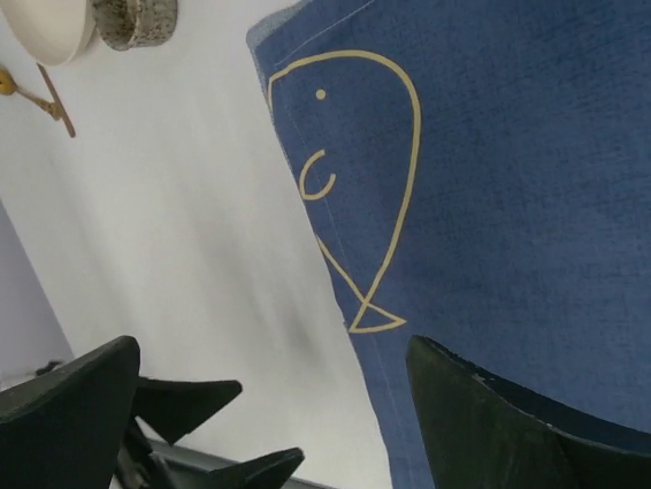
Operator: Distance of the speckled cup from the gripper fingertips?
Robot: 358 millimetres
